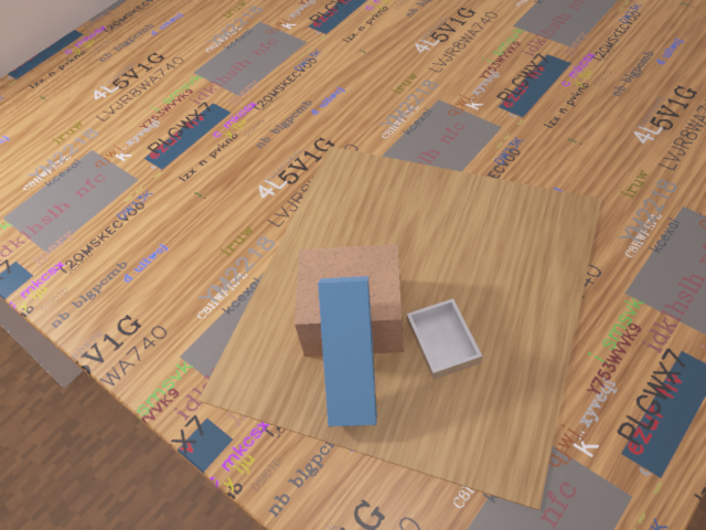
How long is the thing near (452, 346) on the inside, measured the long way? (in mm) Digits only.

70

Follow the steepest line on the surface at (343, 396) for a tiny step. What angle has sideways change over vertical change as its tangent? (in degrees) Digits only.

46

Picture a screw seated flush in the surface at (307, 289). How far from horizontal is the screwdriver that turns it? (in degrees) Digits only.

90

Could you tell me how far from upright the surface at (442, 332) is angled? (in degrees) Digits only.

90

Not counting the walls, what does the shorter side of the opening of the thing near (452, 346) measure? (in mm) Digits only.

48

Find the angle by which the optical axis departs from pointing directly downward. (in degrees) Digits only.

36

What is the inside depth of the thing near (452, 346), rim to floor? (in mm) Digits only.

13

